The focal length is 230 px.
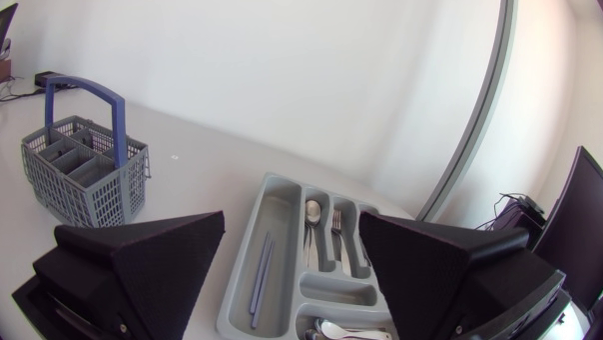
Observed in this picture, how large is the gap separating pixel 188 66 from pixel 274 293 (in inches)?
29.54

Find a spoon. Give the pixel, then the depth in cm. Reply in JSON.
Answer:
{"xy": [314, 212], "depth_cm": 48.7}

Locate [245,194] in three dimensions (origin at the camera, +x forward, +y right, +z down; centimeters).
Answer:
(49.4, -12.5, 5.5)

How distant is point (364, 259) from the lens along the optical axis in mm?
400

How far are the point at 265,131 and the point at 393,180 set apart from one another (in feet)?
1.785

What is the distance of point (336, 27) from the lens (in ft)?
2.066

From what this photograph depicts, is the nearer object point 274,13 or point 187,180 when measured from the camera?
point 187,180

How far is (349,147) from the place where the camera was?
2.665 ft

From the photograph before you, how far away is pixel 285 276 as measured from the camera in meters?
0.325

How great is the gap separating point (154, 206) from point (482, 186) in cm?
132.0

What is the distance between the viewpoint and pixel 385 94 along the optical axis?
728 mm

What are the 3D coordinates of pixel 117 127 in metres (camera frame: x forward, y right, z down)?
(0.202, -0.219, -0.048)

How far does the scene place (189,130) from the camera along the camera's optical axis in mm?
676

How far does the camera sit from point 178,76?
68.1 cm

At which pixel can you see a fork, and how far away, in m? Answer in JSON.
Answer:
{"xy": [336, 225], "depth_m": 0.484}

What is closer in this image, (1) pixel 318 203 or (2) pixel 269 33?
(1) pixel 318 203

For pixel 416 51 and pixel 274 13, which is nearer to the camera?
pixel 274 13

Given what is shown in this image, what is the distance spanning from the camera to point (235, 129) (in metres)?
0.775

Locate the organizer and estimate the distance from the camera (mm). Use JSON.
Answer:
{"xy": [275, 182], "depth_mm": 493}

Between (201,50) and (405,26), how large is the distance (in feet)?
2.369
